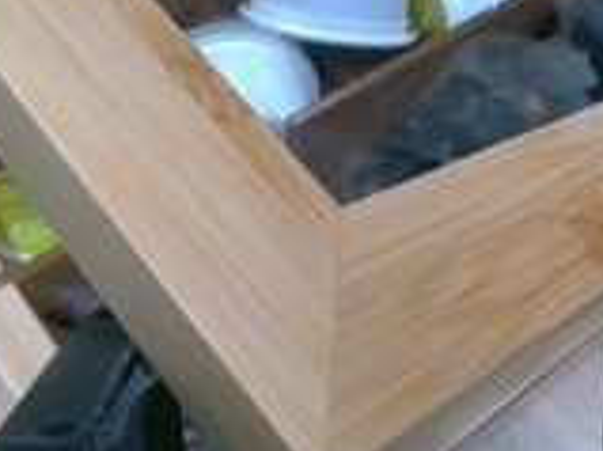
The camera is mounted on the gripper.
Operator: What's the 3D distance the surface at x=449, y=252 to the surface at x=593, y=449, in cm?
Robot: Just about 16.3 centimetres.
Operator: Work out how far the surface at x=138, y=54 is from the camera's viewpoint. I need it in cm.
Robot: Depth: 10.3 centimetres.
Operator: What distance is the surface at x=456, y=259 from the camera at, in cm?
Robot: The surface at x=456, y=259 sits about 9.8 centimetres away.
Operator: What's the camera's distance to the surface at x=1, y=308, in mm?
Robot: The surface at x=1, y=308 sits about 158 millimetres away.
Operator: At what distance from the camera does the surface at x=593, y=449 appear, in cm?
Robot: It's about 23.3 centimetres away.
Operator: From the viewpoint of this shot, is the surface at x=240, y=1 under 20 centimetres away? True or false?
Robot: false
